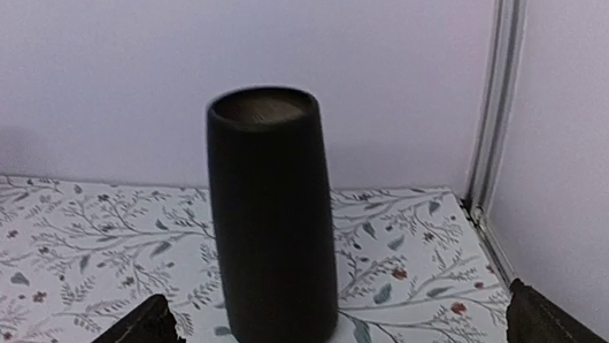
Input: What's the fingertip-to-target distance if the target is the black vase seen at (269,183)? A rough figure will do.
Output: 14 cm.
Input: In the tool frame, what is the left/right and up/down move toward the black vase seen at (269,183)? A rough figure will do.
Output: 4 cm to the left, then 4 cm down.
